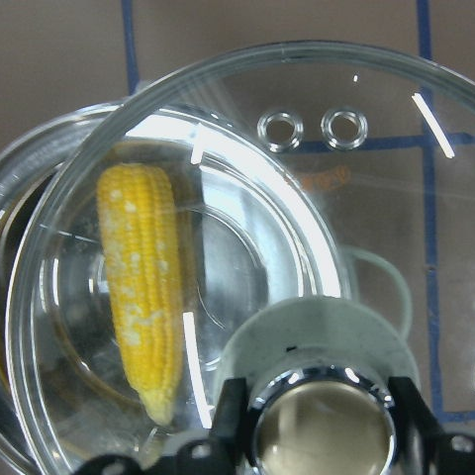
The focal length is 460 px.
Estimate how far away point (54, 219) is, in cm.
19.1
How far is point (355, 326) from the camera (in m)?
0.15
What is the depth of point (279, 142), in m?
0.37
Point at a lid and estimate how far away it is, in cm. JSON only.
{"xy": [352, 172], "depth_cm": 38.2}
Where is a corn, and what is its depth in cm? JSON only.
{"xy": [135, 195], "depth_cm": 28.4}
